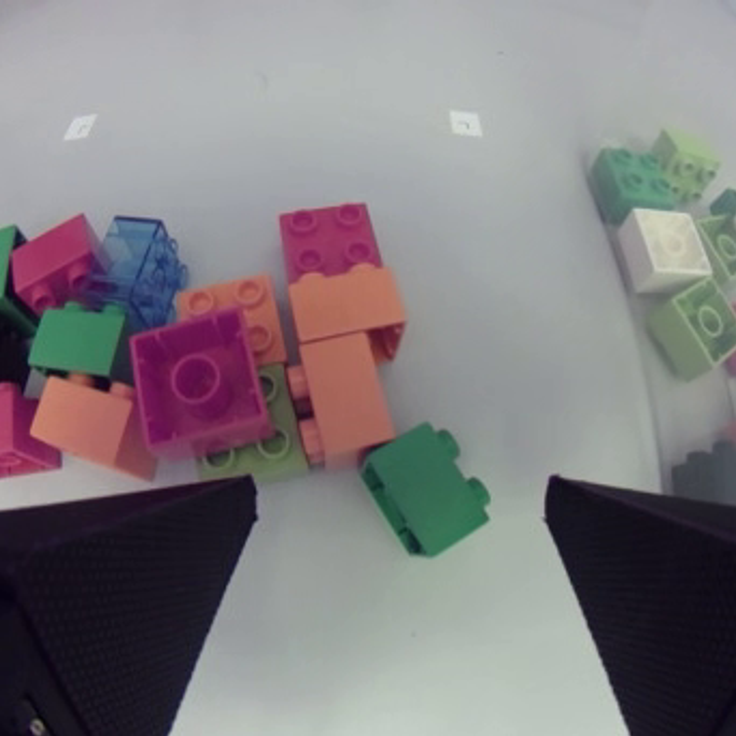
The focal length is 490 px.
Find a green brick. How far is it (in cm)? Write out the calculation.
Location: (433, 502)
Edges: (394, 439), (458, 539)
Apparent size = √((458 - 394)² + (539 - 439)²) = 119 px
Actual size ≈ 3.1 cm
Depth = focal length · actual size / apparent size = 490 · 3.1 / 119 = 12.8 cm
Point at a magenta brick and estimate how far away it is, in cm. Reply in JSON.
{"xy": [203, 409], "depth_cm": 11.3}
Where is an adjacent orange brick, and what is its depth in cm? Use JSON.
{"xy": [85, 418], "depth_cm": 11.4}
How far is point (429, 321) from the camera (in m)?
0.176
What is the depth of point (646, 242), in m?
0.174
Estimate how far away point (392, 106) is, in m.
0.218
